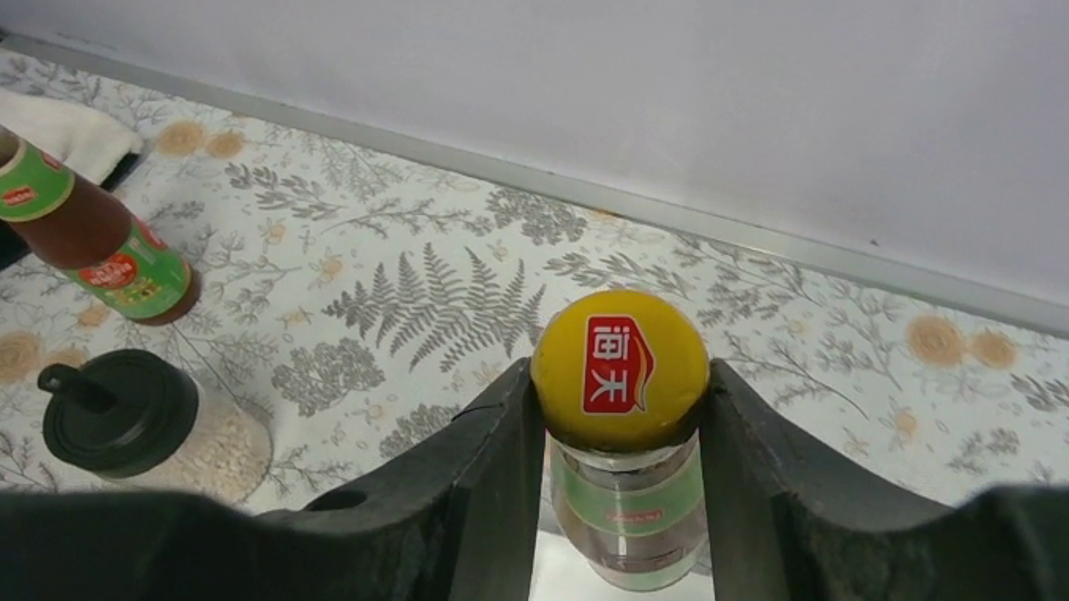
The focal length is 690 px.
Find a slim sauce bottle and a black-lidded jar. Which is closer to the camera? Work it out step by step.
Slim sauce bottle: at (86, 236), depth ≈ 39.1 cm
Black-lidded jar: at (157, 434), depth ≈ 33.5 cm
Compare the depths: 33.5 < 39.1
Closer to the camera: black-lidded jar
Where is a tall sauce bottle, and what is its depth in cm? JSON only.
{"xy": [622, 355], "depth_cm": 12.3}
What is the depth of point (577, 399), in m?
0.121
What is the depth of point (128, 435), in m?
0.329
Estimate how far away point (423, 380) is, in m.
0.459
